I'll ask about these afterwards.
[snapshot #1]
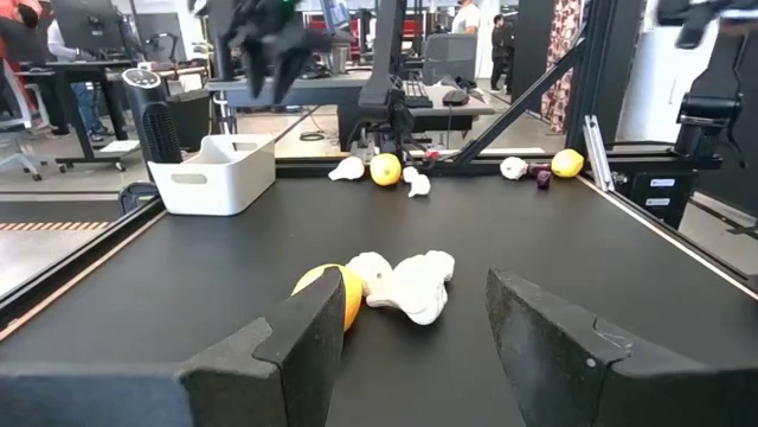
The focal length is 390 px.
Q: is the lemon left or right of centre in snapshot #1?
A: right
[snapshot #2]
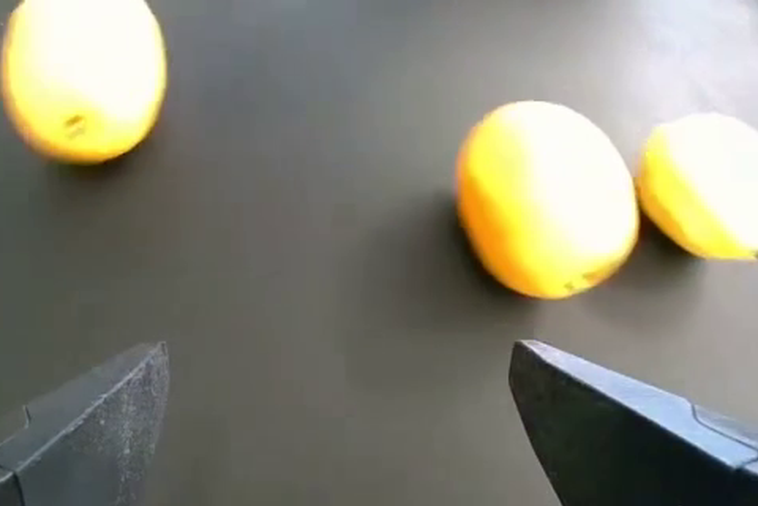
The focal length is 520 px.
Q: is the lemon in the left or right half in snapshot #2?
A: right
